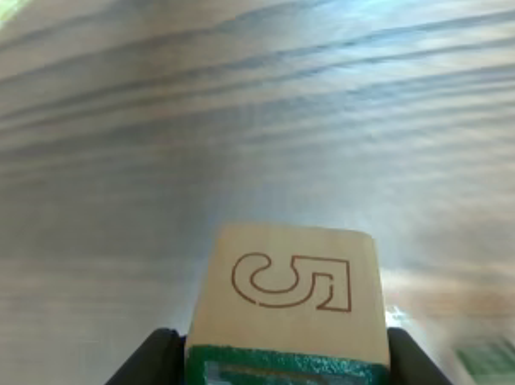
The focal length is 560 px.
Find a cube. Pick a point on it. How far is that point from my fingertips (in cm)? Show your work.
Where the fingertips would meet: pixel (260, 361), depth: about 9.5 cm
Cube: pixel (287, 339), depth: about 8.2 cm
Forward = object depth - fingertip depth = 8.2 - 9.5 = -1.3 cm
Right of the fingertips: about 0.4 cm
Down from the fingertips: about -0.8 cm
Distance = sqrt(forward^2 + right^2 + down^2) = sqrt((-1.3)^2 + 0.4^2 + (-0.8)^2) = 1.6 cm
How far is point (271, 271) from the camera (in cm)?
9.4
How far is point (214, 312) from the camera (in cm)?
8.6
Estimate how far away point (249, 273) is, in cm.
9.3
